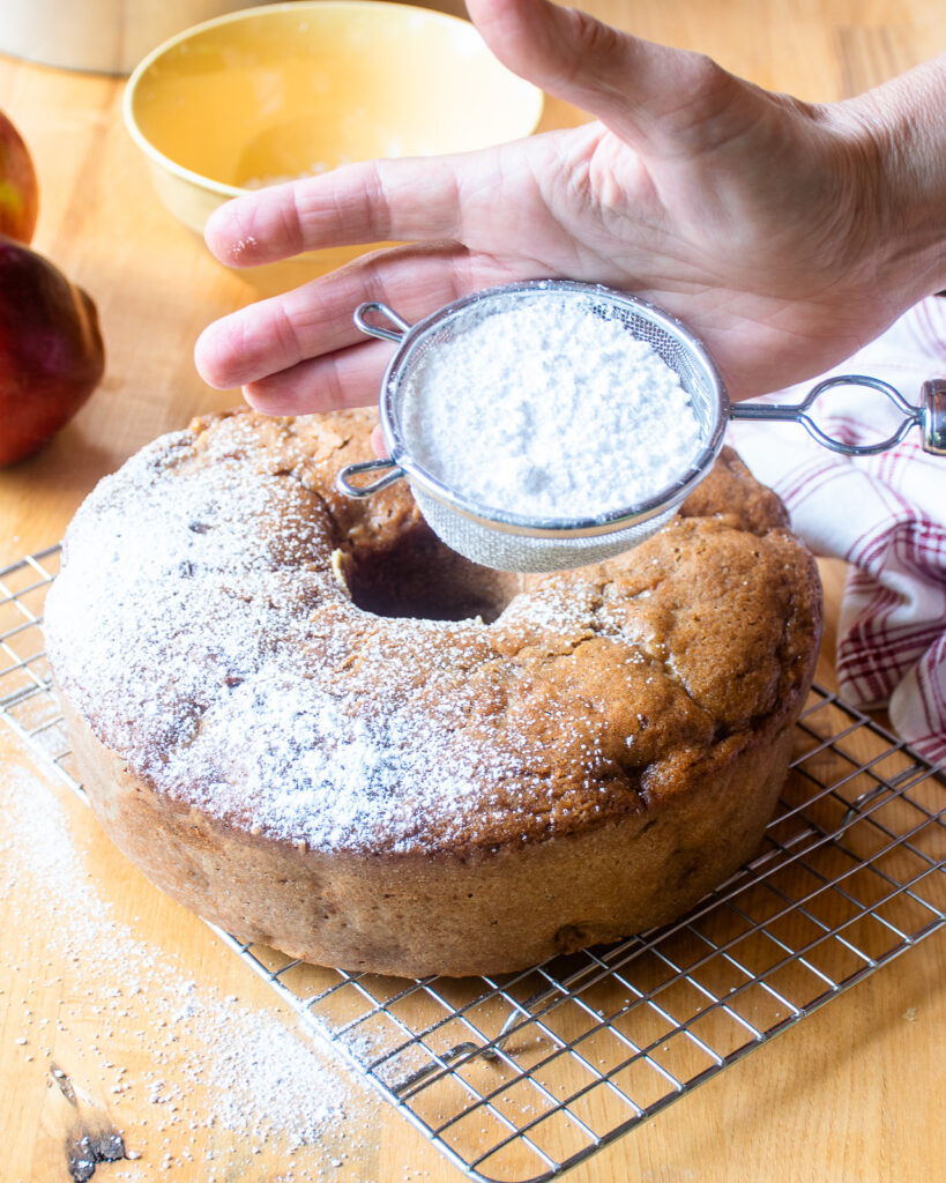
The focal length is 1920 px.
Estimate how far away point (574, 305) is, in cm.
56.1
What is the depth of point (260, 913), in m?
0.538
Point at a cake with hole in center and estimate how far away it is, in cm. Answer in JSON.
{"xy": [417, 701], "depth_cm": 53.3}
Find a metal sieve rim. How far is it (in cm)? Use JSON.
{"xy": [529, 521], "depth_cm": 50.0}
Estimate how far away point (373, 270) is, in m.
0.587
